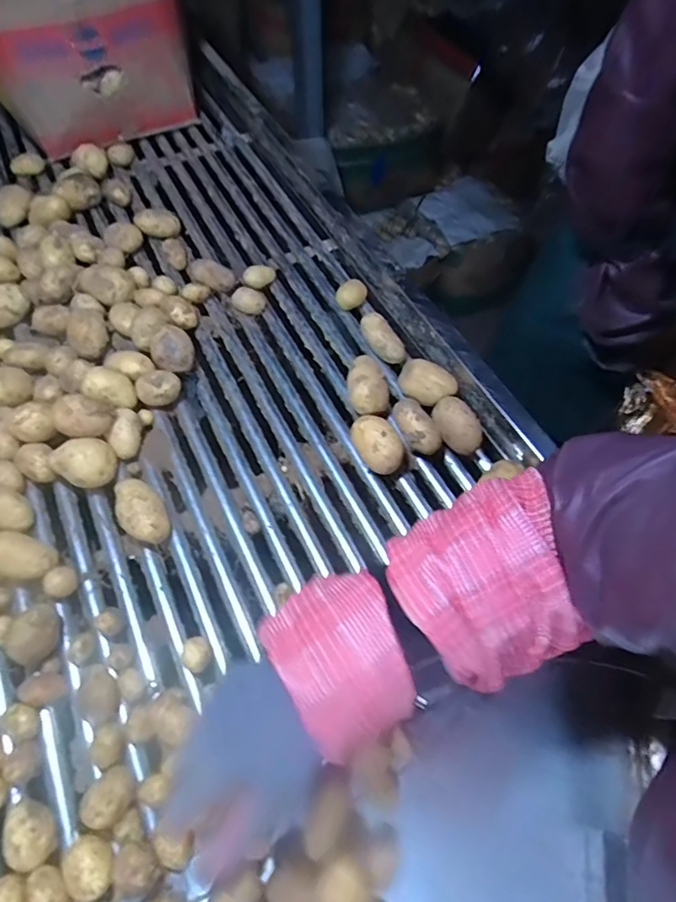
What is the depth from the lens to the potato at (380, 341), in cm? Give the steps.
Edge pixels: (364, 314), (401, 364)
Actual size across the line of sight ≈ 7.8 cm
Size in the image = √((401 − 364)² + (364 − 314)²) = 62 px
Focal length ≈ 510 px
Depth = focal length × actual size / size in the image = 510 × 7.8 / 62 = 64.2 cm
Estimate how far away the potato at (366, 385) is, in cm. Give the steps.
Edge pixels: (368, 355), (368, 415)
Actual size across the line of sight ≈ 7.0 cm
Size in the image = 415 − 355 = 60 px
Depth = focal length × actual size / size in the image = 510 × 7.0 / 60 = 59.5 cm
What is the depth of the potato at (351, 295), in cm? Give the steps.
Edge pixels: (334, 294), (368, 294)
Actual size across the line of sight ≈ 4.5 cm
Size in the image = 368 − 334 = 34 px
Depth = focal length × actual size / size in the image = 510 × 4.5 / 34 = 67.5 cm
